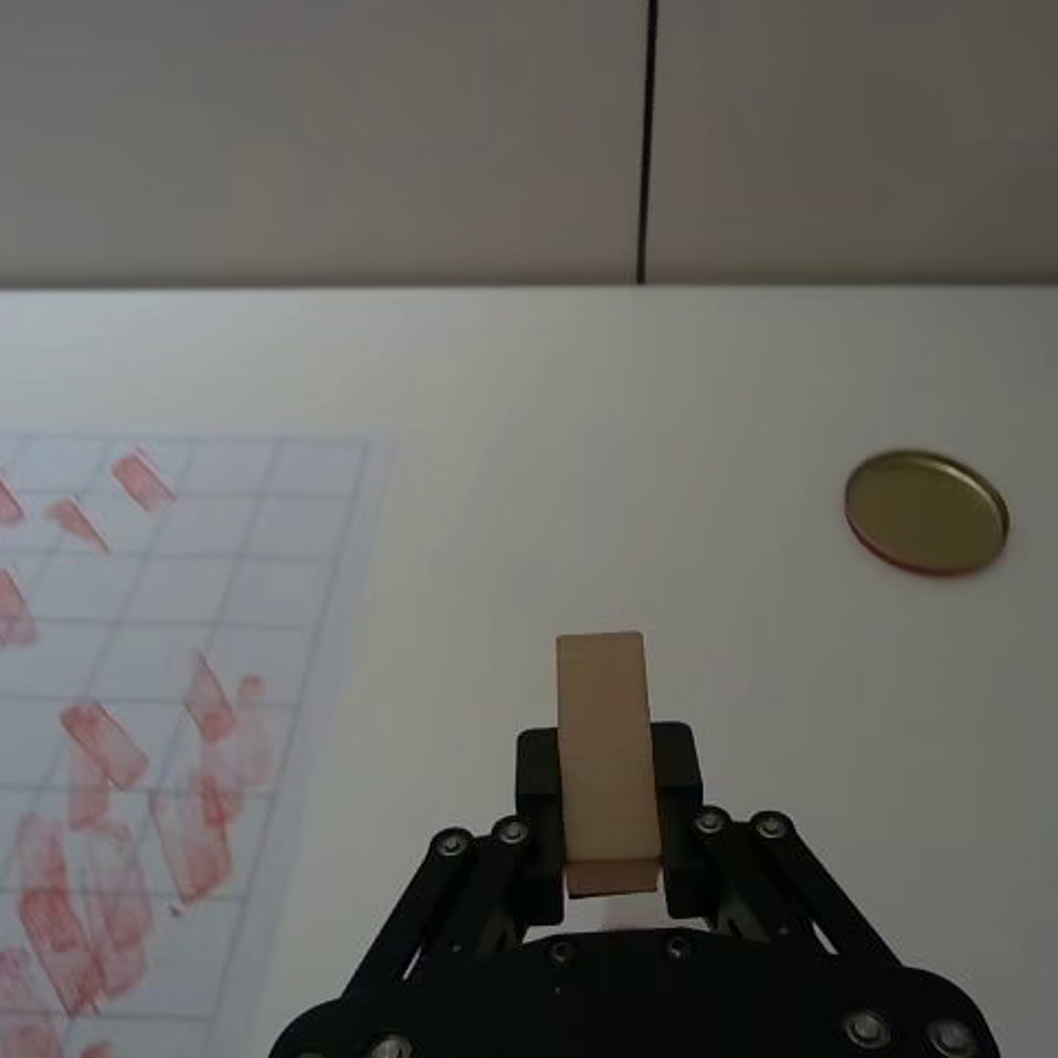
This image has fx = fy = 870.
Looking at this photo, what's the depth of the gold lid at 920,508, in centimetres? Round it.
35 centimetres
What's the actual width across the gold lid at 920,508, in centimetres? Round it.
7 centimetres
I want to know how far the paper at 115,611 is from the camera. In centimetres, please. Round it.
33 centimetres
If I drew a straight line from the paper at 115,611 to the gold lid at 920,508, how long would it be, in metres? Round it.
0.32 metres
